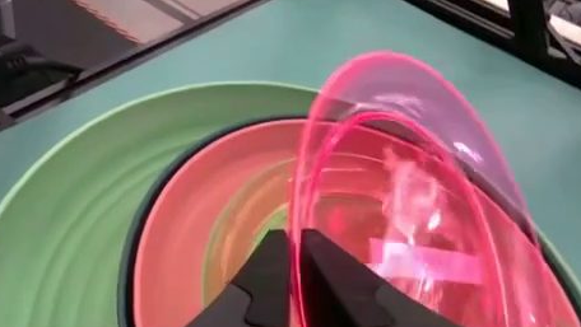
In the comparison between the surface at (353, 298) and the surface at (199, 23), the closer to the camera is the surface at (353, 298).
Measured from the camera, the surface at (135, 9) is 49.7 inches away.
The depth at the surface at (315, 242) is 3.7 inches.
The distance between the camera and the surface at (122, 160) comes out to 7.8 inches.
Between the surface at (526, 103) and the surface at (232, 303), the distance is 15.5 inches.
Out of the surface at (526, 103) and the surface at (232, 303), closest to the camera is the surface at (232, 303).
